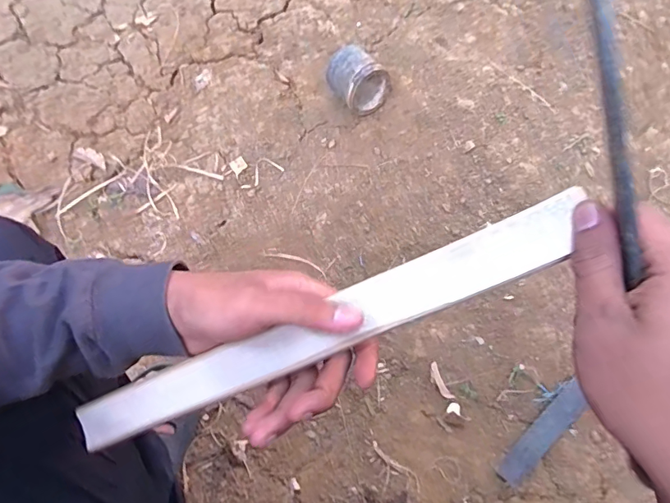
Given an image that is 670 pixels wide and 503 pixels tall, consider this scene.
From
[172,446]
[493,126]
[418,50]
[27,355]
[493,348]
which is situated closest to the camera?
[27,355]

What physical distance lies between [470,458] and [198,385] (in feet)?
1.62

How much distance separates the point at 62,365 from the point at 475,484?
0.56 meters

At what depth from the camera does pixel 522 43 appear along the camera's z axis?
0.94 meters

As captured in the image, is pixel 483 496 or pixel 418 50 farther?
pixel 418 50

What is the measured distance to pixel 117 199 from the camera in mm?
858

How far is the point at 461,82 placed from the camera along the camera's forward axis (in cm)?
91.2

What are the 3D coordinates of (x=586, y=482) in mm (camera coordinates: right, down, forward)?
(344, 314, 639)

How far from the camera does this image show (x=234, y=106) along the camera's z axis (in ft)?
3.00

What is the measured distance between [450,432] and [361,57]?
0.64 meters

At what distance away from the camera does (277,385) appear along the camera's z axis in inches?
12.00

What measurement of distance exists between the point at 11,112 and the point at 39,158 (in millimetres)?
139

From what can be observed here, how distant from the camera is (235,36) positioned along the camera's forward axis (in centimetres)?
100.5

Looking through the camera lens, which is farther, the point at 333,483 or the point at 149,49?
the point at 149,49

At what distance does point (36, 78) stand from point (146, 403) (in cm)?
95.2

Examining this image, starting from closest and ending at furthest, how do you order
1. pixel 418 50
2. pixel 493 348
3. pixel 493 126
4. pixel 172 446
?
1. pixel 172 446
2. pixel 493 348
3. pixel 493 126
4. pixel 418 50

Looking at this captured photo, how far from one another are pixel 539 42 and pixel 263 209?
65.3cm

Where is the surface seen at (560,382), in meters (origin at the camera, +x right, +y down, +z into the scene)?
(0.332, 0.193, 0.690)

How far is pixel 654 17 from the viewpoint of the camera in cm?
97.1

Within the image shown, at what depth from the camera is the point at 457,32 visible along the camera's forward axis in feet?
3.15

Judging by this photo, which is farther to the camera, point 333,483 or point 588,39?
point 588,39

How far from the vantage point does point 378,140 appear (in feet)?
2.87

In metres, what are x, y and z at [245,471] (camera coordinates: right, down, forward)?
(-0.127, 0.311, 0.662)
